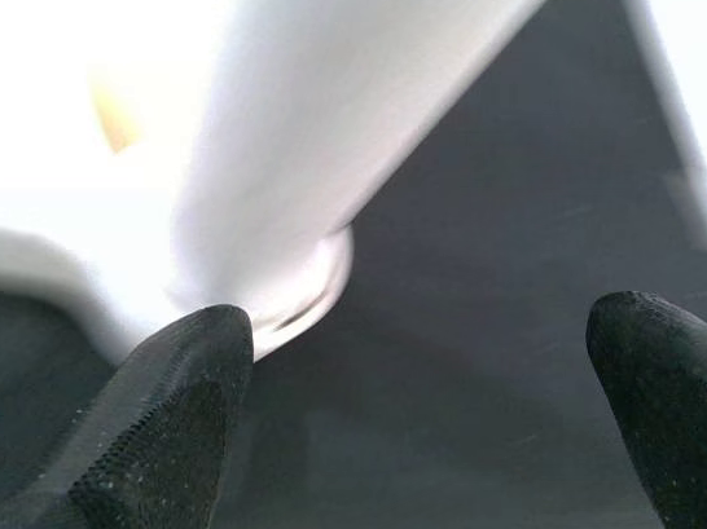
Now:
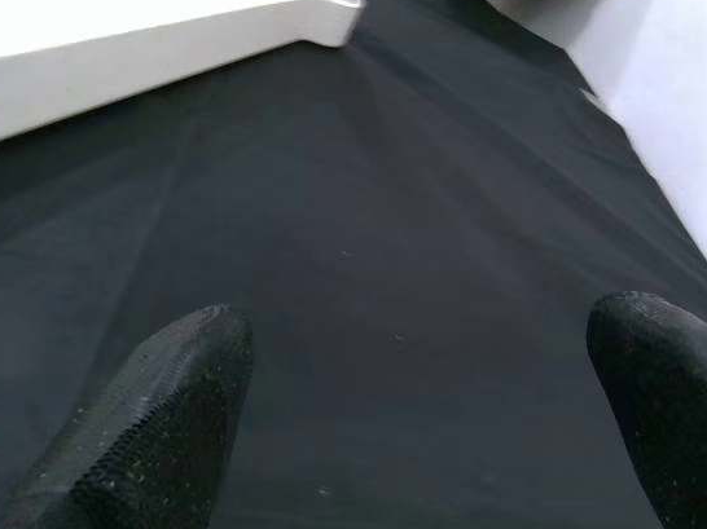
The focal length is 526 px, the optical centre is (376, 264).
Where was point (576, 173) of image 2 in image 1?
out of view
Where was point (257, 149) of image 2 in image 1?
out of view
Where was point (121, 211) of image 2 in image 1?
out of view
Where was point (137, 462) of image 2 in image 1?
on the gripper
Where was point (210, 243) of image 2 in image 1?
out of view
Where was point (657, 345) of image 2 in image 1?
on the gripper
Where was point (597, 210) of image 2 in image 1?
out of view
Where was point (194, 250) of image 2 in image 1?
out of view
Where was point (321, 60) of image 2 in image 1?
out of view
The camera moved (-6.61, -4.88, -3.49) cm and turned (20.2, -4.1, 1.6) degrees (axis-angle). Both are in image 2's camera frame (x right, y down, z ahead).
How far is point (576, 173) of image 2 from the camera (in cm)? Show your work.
In image 1: out of view, so can't triangulate
Estimated depth: about 46.8 cm
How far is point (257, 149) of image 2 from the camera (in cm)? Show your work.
In image 1: out of view, so can't triangulate
Estimated depth: about 28.3 cm
